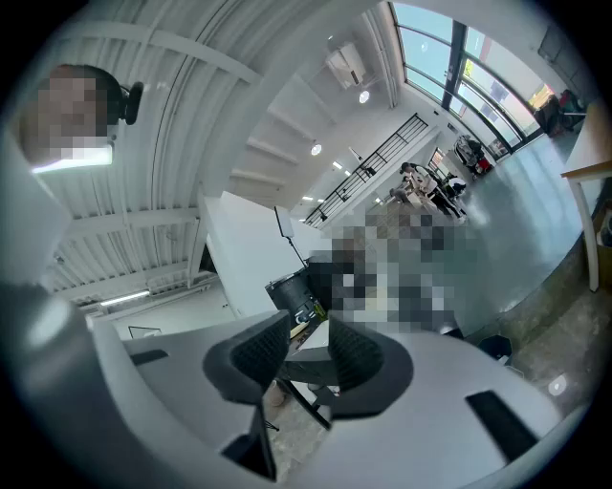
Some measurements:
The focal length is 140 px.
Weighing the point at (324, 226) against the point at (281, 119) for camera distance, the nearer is the point at (281, 119).
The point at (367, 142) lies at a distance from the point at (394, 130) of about 131 centimeters.
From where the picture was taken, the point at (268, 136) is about 502 centimeters away.
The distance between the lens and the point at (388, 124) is 474 centimeters.
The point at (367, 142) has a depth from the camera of 549 centimeters.
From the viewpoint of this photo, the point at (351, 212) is 653 centimeters away.
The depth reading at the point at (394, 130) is 468 centimeters.
